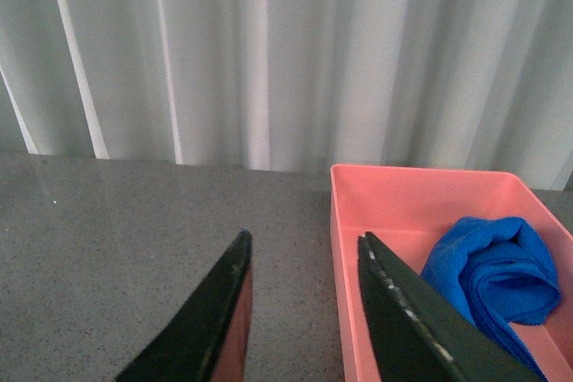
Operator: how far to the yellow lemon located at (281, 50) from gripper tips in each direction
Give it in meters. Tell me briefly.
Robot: There isn't a yellow lemon in this view.
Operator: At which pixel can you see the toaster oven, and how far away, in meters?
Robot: This photo doesn't show any toaster oven.
